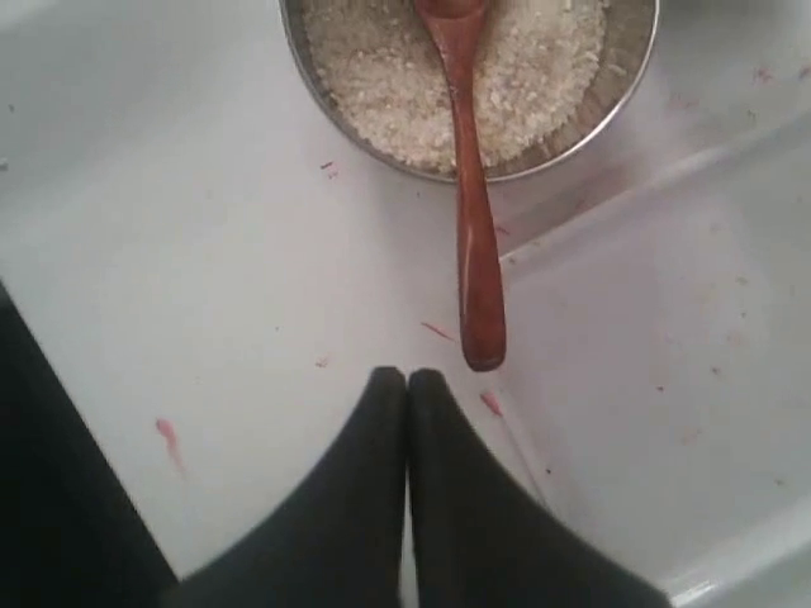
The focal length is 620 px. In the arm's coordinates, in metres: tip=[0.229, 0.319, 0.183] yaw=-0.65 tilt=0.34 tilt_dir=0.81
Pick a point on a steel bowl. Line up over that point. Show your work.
Steel bowl: at (634, 76)
Going straight down, the gripper lands at: (380, 338)
Offset right in the picture ~ 0.089 m
Offset up in the picture ~ 0.106 m
Picture right, in the arm's axes = (cos(yaw), sin(yaw)) = (cos(-0.65), sin(-0.65)) = (0.796, -0.605)
Picture up, in the arm's axes = (-sin(yaw), cos(yaw)) = (0.605, 0.796)
Move = offset right * picture right + offset up * picture up = 0.089 * (0.796, -0.605) + 0.106 * (0.605, 0.796) = (0.135, 0.031) m
Goal = tip + move = (0.229, 0.319) + (0.135, 0.031) = (0.364, 0.350) m
Distance to move = sqrt(0.135**2 + 0.031**2) = 0.139 m
Lined up to begin with (within 0.02 m)? 0.139 >= 0.02, so no
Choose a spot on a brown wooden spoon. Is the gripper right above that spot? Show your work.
Brown wooden spoon: at (475, 228)
Going straight down, the gripper lands at: (380, 338)
Offset right in the picture ~ 0.029 m
Offset up in the picture ~ 0.047 m
Picture right, in the arm's axes = (cos(yaw), sin(yaw)) = (cos(-0.65), sin(-0.65)) = (0.796, -0.605)
Picture up, in the arm's axes = (-sin(yaw), cos(yaw)) = (0.605, 0.796)
Move = offset right * picture right + offset up * picture up = 0.029 * (0.796, -0.605) + 0.047 * (0.605, 0.796) = (0.052, 0.020) m
Goal = tip + move = (0.229, 0.319) + (0.052, 0.020) = (0.281, 0.339) m
Distance to move = sqrt(0.052**2 + 0.020**2) = 0.056 m
Lined up (within 0.02 m)? 0.056 >= 0.02, so no
